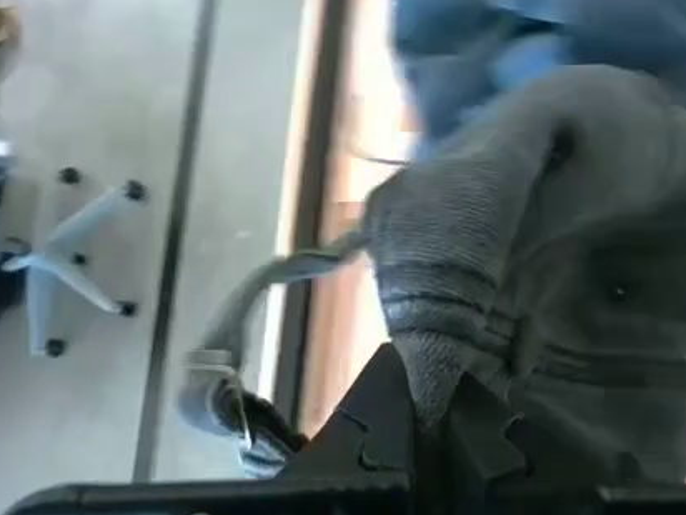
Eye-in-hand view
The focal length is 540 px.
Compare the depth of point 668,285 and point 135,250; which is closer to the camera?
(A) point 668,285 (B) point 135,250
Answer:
A
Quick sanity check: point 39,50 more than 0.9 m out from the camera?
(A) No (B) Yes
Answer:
B
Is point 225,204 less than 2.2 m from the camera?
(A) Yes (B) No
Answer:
A
